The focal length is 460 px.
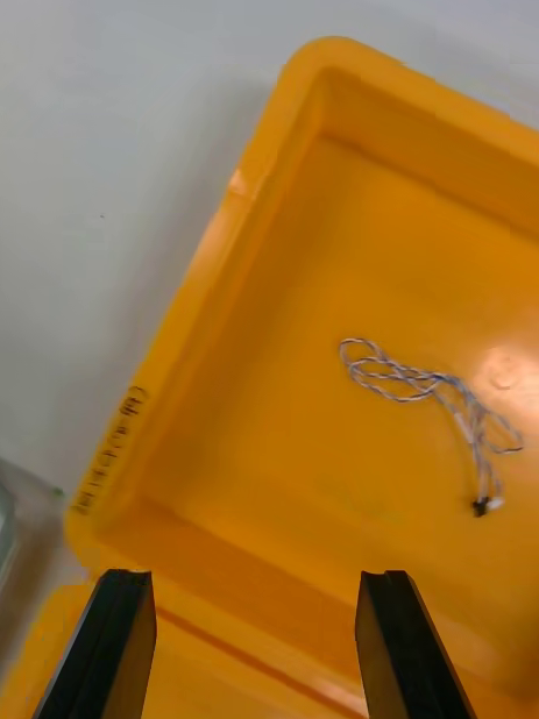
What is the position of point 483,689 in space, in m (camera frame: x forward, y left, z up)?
(0.298, -0.139, -0.214)

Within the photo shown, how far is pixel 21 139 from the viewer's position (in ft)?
0.987

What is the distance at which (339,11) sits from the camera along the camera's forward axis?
28.9 centimetres

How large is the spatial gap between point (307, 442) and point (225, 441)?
0.054m

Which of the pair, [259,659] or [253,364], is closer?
[259,659]

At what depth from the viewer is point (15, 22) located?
297 mm

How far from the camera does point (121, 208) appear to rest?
0.301 m

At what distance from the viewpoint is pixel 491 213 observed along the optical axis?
286 millimetres

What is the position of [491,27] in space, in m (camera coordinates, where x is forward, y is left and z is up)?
(0.286, -0.138, 0.206)

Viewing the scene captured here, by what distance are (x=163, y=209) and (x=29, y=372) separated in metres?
0.143

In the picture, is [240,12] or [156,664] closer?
[240,12]

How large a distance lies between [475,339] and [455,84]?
0.524 feet

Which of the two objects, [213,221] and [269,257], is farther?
[269,257]

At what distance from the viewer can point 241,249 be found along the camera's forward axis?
0.249 m

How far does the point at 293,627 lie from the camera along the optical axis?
0.261m

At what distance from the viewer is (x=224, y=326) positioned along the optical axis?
0.299m

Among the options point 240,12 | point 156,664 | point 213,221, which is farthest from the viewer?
point 156,664

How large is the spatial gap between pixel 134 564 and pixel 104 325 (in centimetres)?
15.2

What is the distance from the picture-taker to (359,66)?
224mm

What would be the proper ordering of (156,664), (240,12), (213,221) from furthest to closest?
(156,664), (240,12), (213,221)

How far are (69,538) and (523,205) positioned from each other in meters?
0.313

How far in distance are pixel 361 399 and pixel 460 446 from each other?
0.230 ft

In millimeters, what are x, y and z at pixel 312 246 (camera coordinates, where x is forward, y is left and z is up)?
(294, -27, 72)
